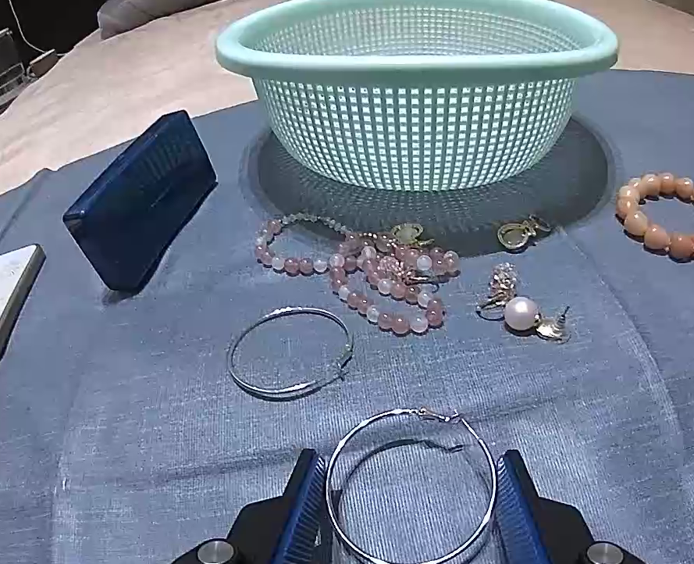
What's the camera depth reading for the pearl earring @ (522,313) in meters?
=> 0.159 meters
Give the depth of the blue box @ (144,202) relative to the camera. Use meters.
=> 0.221 meters
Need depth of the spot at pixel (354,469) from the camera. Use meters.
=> 0.135 meters
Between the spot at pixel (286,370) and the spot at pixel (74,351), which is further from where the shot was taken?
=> the spot at pixel (74,351)
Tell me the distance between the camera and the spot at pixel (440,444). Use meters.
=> 0.137 meters
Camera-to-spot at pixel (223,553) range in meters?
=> 0.075 meters
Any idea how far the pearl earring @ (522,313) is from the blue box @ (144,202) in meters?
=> 0.180 meters
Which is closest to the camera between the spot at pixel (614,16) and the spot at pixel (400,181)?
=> the spot at pixel (400,181)
